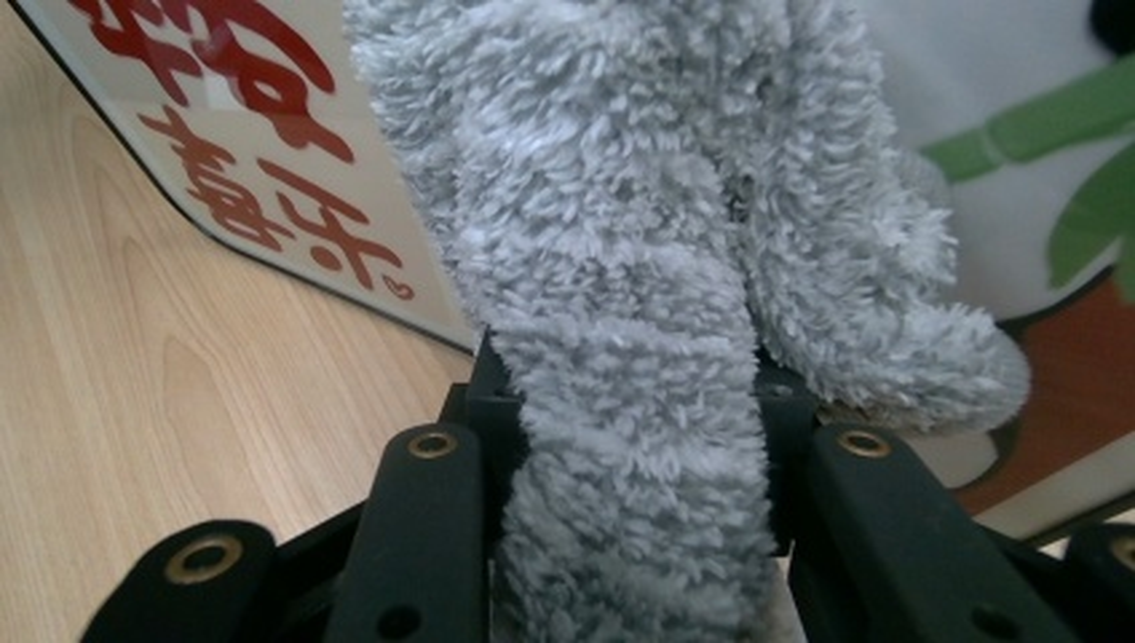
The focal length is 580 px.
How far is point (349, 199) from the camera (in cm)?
16.4
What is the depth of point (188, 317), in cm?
23.6
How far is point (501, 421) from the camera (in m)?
0.078
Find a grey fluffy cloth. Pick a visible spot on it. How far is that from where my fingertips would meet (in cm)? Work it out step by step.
Where the fingertips would meet: pixel (612, 355), depth ≈ 11.2 cm
Grey fluffy cloth: pixel (630, 269), depth ≈ 7.1 cm
Forward = object depth - fingertip depth = 7.1 - 11.2 = -4.1 cm
Right of the fingertips ≈ -0.1 cm
Down from the fingertips ≈ -1.3 cm
Distance = √(forward² + right² + down²) = √((-4.1)² + (-0.1)² + (-1.3)²) = 4.3 cm
